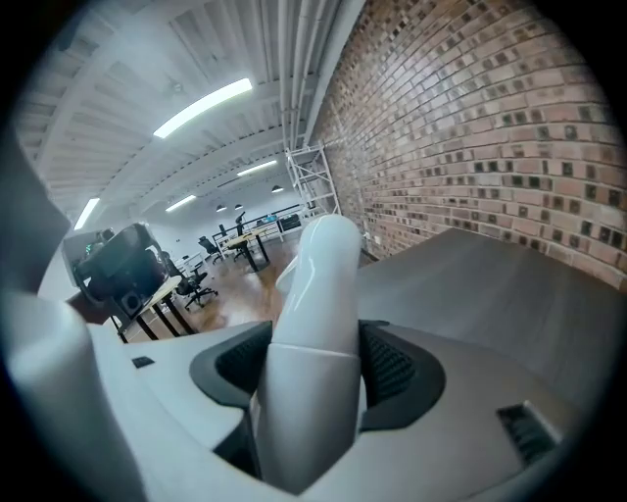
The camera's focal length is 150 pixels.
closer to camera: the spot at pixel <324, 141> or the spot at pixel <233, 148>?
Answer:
The spot at pixel <324, 141> is in front.
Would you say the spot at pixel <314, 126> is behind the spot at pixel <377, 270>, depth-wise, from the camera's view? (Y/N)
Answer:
Y
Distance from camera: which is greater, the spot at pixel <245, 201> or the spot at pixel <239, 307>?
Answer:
The farther one is the spot at pixel <245, 201>.
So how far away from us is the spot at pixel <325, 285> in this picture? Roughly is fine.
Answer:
Around 0.1 metres.
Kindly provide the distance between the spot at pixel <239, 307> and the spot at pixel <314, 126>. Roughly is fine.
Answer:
Somewhere around 3.3 metres.
